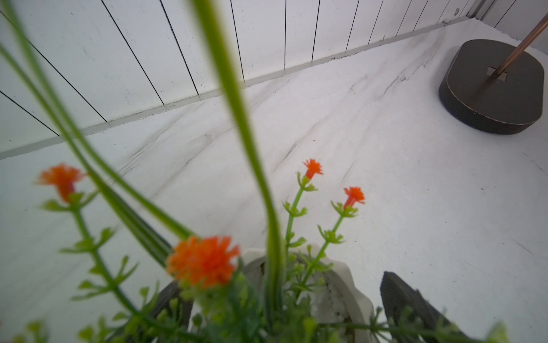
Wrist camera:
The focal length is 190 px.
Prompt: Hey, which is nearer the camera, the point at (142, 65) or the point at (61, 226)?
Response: the point at (61, 226)

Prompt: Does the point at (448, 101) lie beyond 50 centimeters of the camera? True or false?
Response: false

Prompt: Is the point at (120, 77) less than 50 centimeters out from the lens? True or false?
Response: true

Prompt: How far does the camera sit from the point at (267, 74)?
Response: 30.4 centimeters

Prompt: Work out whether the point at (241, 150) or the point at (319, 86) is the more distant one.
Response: the point at (319, 86)

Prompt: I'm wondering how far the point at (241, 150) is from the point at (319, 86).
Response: 15.5 centimeters

